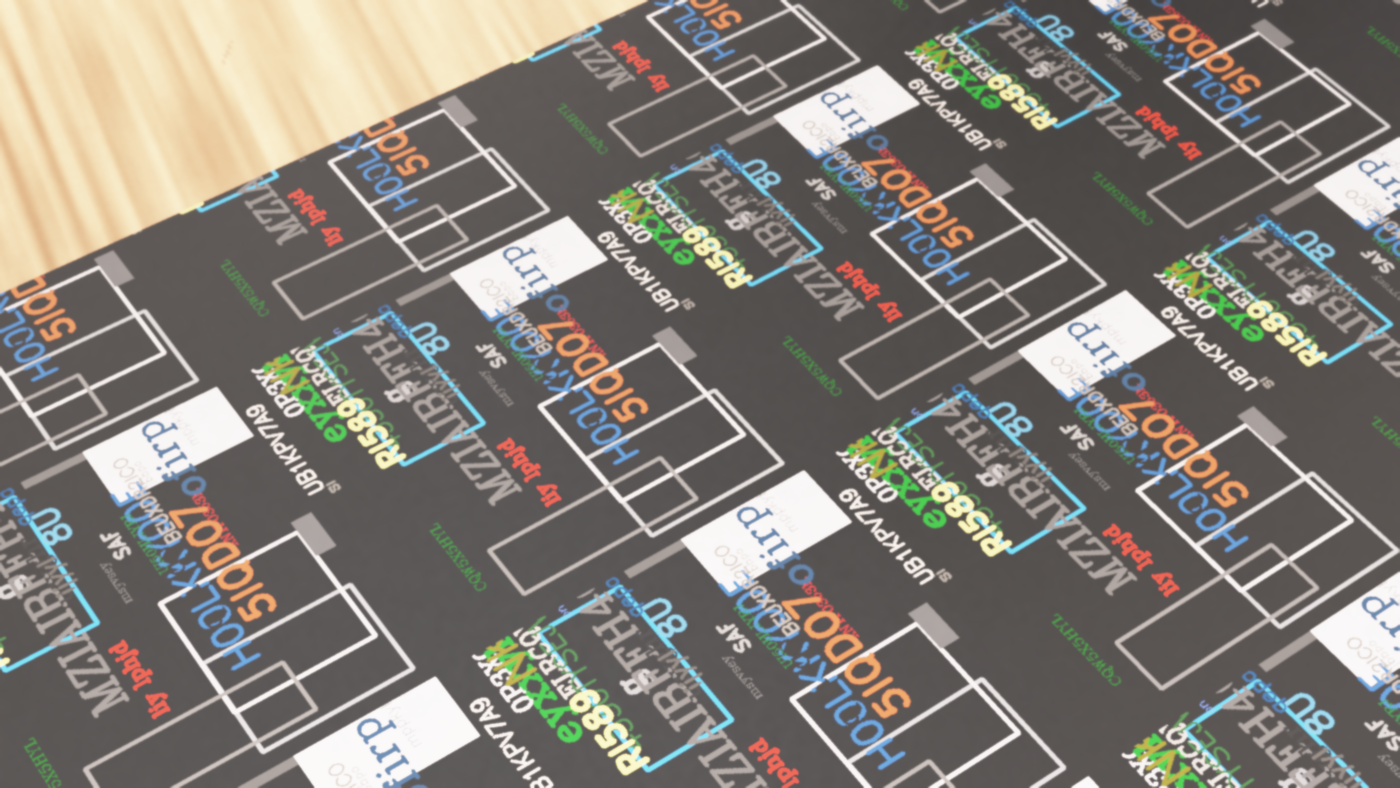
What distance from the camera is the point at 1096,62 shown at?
1.176 ft

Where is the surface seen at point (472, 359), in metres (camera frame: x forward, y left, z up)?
(0.319, 0.030, 0.005)

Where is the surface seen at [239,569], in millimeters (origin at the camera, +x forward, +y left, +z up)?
(297, 57, -22)

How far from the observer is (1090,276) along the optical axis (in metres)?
0.331

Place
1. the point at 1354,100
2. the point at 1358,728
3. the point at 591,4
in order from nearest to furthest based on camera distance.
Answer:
the point at 1358,728, the point at 1354,100, the point at 591,4

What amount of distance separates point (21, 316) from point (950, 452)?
0.410ft

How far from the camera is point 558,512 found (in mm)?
303

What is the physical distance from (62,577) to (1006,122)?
0.484 feet

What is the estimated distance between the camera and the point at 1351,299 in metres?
0.328

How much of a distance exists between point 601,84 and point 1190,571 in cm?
11.5

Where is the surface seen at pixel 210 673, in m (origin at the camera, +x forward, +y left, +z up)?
(0.287, 0.058, -0.033)

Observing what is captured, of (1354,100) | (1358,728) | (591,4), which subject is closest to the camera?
(1358,728)

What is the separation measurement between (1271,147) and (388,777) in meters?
0.158

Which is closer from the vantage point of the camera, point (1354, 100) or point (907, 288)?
point (907, 288)

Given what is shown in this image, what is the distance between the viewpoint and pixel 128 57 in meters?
0.377

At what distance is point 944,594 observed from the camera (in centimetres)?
29.6

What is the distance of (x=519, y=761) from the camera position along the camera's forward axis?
0.280m

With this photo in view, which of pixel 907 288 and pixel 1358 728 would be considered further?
pixel 907 288

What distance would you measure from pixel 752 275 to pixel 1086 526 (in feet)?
0.194

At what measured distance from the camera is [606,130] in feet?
1.141

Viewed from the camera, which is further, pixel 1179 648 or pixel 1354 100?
pixel 1354 100

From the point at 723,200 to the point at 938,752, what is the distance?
93mm

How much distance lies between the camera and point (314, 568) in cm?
29.7
